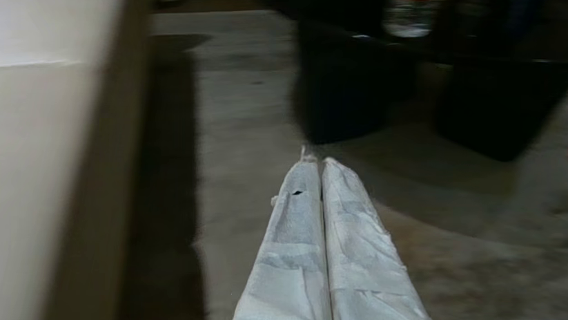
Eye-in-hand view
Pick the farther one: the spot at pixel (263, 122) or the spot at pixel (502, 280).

the spot at pixel (263, 122)

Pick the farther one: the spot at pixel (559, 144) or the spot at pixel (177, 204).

the spot at pixel (559, 144)

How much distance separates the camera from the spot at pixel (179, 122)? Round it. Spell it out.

fifty-one inches

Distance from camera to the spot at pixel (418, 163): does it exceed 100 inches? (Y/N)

N

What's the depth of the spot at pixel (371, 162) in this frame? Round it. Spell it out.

forty-six inches

